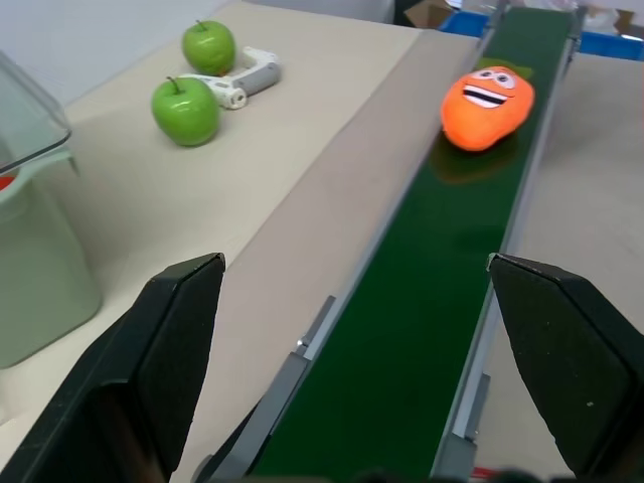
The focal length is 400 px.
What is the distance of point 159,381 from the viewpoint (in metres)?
0.065

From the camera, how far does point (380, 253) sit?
0.286 metres

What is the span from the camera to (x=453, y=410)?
21.3 centimetres

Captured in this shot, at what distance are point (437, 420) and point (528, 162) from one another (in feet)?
0.771

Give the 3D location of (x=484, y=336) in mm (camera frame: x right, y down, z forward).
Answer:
(98, 56, 238)

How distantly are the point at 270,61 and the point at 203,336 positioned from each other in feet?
1.795

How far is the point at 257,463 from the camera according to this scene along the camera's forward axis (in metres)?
0.204

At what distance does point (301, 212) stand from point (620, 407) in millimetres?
360

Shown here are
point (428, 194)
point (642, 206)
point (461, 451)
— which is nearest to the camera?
point (461, 451)

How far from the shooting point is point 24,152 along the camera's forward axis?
241mm

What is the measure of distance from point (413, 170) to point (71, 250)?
0.898ft

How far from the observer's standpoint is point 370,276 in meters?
0.274

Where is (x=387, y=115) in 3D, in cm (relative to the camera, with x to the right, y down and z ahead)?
(8.6, -16.4, 51.3)

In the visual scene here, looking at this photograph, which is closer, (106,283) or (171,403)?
(171,403)

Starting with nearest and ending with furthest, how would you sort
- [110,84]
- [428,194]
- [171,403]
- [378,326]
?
[171,403] < [378,326] < [428,194] < [110,84]

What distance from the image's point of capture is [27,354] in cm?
31.4

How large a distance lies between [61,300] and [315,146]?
1.001ft

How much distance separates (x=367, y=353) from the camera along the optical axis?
0.780ft

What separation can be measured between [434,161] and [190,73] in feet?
1.430

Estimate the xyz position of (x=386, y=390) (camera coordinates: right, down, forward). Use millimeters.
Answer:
(37, 83, 223)

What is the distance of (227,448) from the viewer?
0.695ft

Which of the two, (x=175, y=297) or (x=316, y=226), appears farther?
(x=316, y=226)

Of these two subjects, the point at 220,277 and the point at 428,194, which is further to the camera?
the point at 428,194
